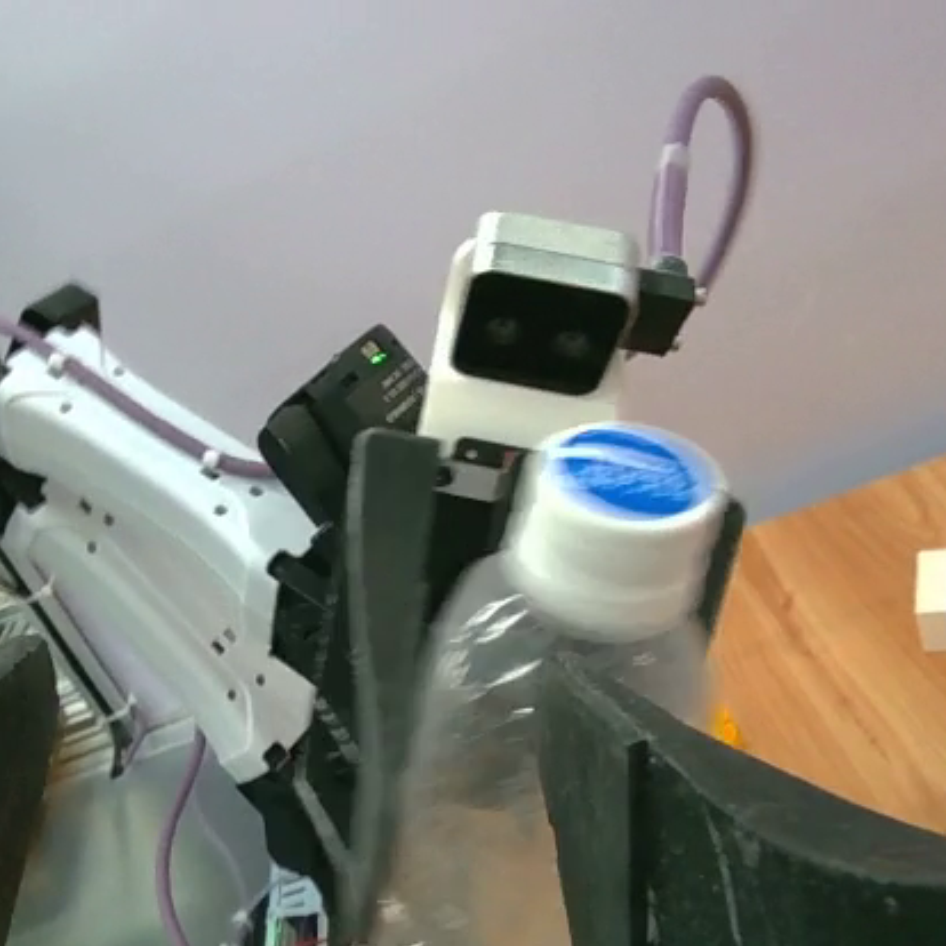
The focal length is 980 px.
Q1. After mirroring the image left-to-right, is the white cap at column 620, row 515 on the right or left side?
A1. left

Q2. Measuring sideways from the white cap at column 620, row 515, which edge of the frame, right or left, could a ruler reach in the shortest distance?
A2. right

